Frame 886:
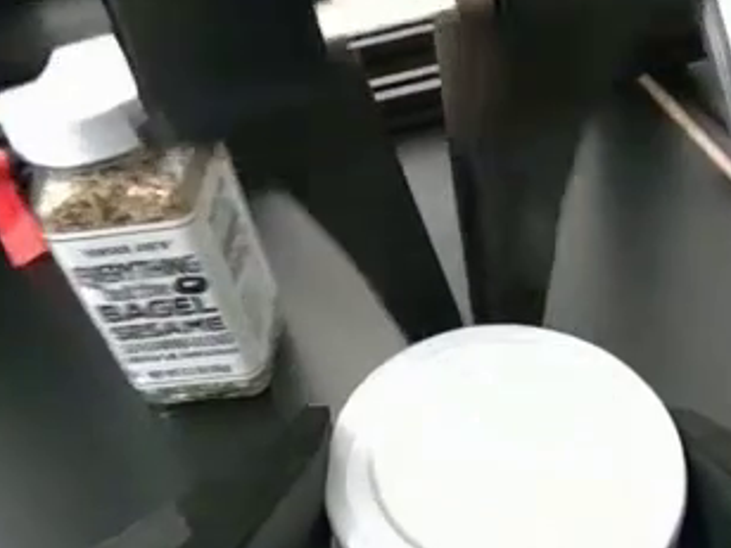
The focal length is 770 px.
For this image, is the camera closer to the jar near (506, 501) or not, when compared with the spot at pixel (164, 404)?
Yes.

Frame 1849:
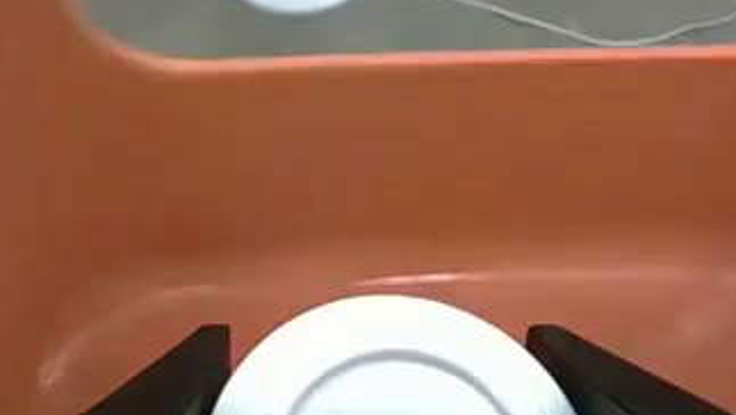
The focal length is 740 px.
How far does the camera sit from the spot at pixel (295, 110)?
16.3 cm.

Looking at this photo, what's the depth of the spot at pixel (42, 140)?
15.0 cm.

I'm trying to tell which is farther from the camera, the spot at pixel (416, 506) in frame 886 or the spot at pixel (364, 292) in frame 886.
The spot at pixel (364, 292) in frame 886.

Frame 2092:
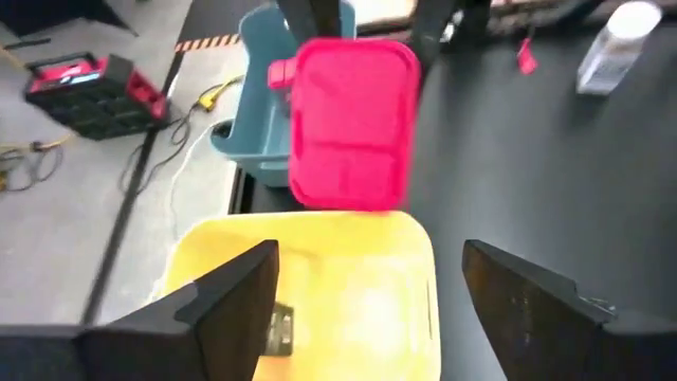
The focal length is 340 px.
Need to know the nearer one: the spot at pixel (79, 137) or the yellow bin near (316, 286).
The yellow bin near (316, 286).

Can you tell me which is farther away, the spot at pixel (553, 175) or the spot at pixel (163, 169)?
The spot at pixel (163, 169).

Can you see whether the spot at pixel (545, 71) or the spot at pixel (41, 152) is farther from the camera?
The spot at pixel (41, 152).

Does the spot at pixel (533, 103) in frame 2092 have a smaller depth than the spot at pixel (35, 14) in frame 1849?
No.

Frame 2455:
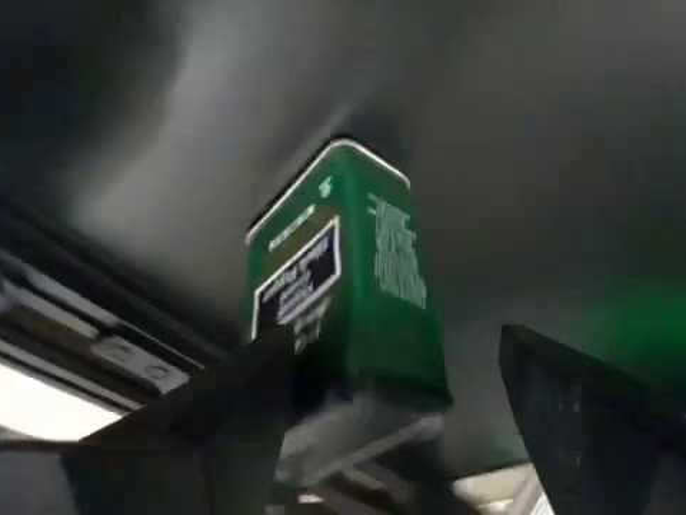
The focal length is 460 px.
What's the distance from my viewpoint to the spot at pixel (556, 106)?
13.8 cm.

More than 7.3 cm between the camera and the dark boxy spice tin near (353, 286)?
Yes.

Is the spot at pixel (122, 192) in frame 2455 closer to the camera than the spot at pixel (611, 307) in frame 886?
Yes.

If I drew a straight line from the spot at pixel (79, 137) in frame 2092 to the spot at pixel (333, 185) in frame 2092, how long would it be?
236.3 cm.

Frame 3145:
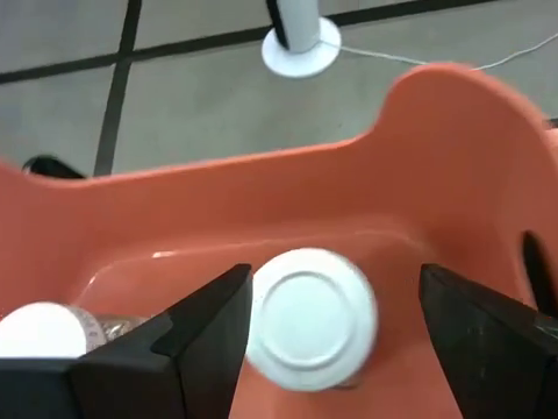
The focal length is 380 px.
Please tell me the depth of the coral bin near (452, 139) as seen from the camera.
14.8 cm.

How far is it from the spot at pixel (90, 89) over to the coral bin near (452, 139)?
174.1 cm.

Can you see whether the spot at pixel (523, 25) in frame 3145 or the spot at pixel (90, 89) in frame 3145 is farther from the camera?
The spot at pixel (90, 89) in frame 3145.

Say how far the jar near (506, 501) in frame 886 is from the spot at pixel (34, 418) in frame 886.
21.7 cm.

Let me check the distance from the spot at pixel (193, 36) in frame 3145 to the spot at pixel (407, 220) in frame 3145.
160.1 cm.

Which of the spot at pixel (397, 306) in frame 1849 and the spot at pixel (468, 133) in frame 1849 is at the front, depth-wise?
The spot at pixel (397, 306) in frame 1849.

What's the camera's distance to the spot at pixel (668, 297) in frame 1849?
20.7 cm.

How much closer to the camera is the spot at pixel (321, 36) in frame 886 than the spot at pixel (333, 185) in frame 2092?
4.1 cm.

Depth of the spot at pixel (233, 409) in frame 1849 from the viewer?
8.0 cm.

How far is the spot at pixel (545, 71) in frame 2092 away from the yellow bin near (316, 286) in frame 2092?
45.8 cm.

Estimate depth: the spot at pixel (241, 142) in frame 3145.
131.0 cm.

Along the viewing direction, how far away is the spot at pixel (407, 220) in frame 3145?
21.5 cm.

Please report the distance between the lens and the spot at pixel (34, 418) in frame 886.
25.9 cm.

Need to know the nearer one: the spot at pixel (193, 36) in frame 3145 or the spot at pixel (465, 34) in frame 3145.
The spot at pixel (465, 34) in frame 3145.

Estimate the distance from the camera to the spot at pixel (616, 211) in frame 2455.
16.9 cm.

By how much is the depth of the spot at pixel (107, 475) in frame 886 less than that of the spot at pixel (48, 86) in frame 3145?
142.9 cm.

